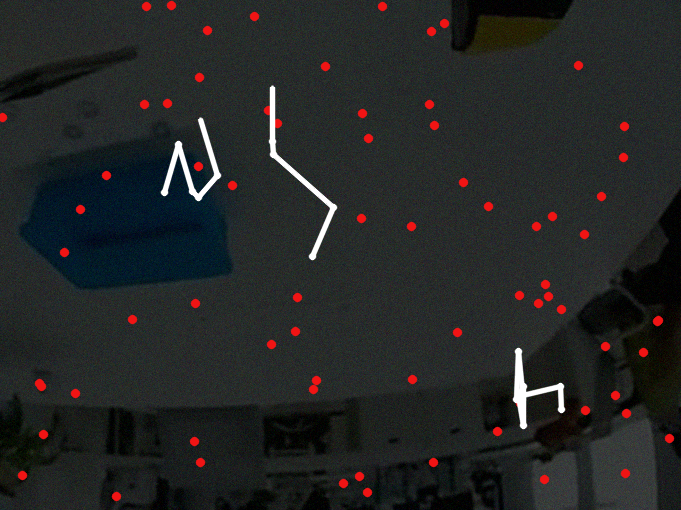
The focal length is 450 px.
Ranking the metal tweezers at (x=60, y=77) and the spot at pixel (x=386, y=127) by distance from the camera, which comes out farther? the spot at pixel (x=386, y=127)
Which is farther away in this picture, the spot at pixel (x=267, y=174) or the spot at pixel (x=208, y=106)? the spot at pixel (x=267, y=174)
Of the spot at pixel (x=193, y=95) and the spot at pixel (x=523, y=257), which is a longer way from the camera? the spot at pixel (x=523, y=257)
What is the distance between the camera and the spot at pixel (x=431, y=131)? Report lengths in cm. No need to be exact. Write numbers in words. thirty-seven centimetres
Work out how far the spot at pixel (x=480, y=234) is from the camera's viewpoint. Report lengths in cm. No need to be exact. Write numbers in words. fifty-two centimetres
